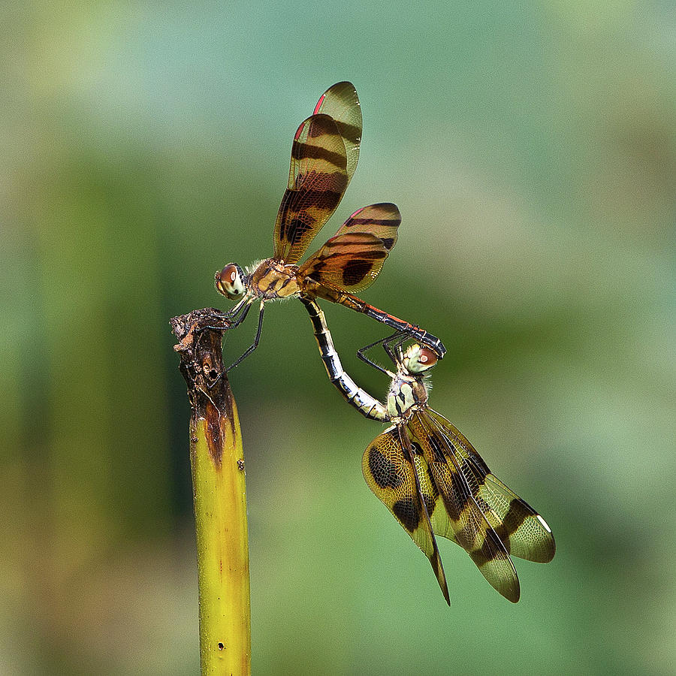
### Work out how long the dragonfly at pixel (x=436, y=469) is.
0.053 m

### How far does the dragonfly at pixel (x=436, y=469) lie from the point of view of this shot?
0.163 m

